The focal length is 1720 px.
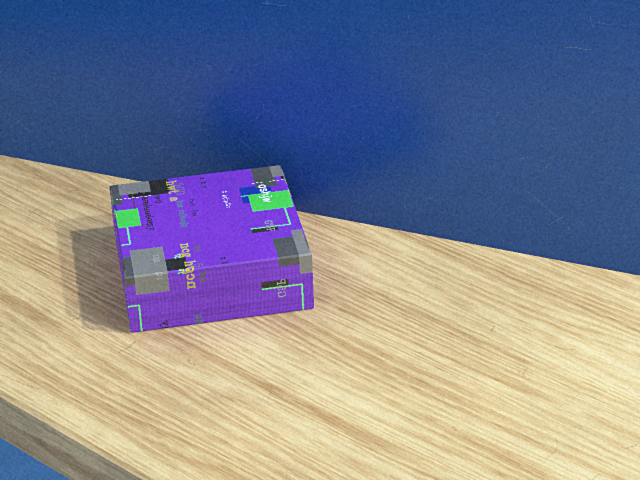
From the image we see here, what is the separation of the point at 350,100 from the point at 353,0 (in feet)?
0.18

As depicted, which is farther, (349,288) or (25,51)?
(25,51)

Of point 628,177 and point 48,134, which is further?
point 48,134

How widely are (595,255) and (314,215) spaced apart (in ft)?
0.50

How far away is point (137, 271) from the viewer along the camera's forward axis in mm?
810

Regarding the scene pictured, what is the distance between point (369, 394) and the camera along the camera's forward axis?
776 mm

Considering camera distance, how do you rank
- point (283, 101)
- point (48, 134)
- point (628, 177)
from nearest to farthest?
1. point (628, 177)
2. point (283, 101)
3. point (48, 134)

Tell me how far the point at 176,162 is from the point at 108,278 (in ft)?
0.31

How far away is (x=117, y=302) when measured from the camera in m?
0.85

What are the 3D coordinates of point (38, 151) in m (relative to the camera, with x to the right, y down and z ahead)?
(-0.158, -0.050, 0.966)

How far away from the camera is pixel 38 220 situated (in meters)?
0.92

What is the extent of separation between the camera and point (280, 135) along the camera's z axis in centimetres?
89.4

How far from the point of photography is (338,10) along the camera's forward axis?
84.3 cm

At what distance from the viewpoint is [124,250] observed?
2.710ft

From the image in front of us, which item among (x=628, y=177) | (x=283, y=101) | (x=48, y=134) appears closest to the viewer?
(x=628, y=177)

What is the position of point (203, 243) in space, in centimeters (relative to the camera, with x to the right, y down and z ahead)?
(-5.6, 0.2, 82.9)

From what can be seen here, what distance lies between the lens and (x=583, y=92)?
0.81 metres

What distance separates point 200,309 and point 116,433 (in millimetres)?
90

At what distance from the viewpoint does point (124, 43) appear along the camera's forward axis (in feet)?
2.97

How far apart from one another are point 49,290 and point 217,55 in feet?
0.48

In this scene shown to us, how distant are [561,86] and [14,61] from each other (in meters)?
0.31

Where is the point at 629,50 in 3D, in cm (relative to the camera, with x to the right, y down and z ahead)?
(14.2, -8.7, 79.2)
